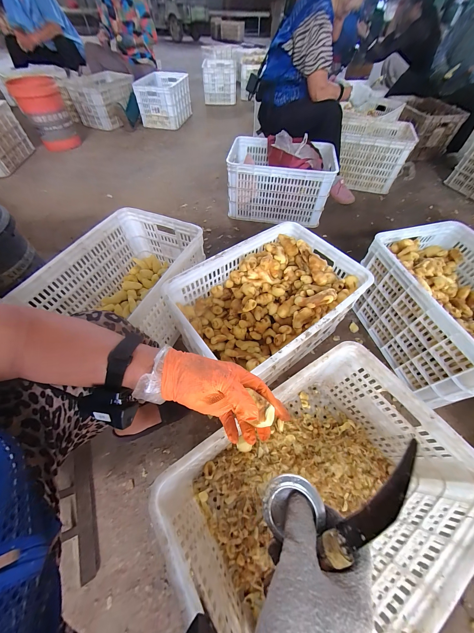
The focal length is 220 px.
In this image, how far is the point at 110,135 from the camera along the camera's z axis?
205.4 cm

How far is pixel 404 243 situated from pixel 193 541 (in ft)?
3.23

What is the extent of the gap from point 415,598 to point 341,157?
72.45 inches

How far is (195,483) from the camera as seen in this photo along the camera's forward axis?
58.9 centimetres

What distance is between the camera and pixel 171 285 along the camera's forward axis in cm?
62.1

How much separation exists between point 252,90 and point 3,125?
1.76 m

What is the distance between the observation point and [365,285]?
2.015 ft

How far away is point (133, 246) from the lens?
2.999ft

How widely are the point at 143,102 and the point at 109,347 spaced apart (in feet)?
8.83

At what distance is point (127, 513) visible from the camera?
0.57m

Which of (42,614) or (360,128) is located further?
(360,128)

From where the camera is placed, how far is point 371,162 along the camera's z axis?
4.471 feet

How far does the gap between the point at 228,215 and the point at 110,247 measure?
0.70m

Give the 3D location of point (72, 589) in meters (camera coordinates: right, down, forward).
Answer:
(-0.373, 0.617, 0.492)

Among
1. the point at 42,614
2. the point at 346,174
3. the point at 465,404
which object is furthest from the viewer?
the point at 346,174

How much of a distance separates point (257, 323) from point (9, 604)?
60.2 cm

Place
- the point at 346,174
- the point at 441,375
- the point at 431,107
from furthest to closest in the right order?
the point at 431,107 → the point at 346,174 → the point at 441,375

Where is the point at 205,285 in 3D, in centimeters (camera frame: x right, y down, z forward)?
(-10.3, -10.4, 72.2)

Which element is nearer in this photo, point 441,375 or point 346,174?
point 441,375

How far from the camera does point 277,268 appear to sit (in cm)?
71.7

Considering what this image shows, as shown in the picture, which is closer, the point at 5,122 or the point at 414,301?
the point at 414,301

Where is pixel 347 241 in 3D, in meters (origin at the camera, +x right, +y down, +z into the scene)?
(0.608, -0.409, 1.195)

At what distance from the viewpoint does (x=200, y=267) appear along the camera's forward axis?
0.65m
